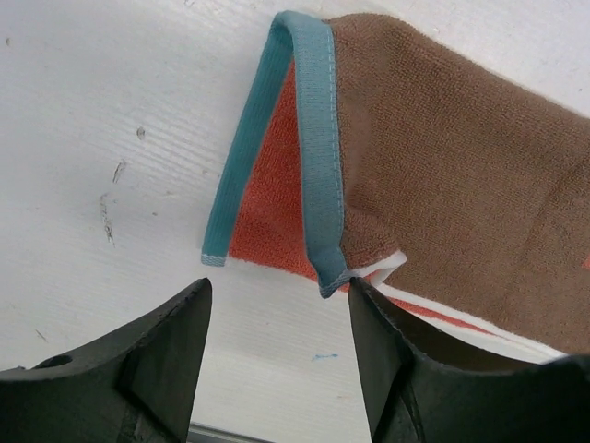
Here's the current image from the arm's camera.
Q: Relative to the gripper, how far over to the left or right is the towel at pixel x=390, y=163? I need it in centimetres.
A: About 5.2 cm to the right.
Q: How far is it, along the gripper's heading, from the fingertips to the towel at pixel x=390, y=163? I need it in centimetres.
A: About 5.7 cm along the axis.
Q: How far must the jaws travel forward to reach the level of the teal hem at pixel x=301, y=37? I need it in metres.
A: 0.063 m forward.
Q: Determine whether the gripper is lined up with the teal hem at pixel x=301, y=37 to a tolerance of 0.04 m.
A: no
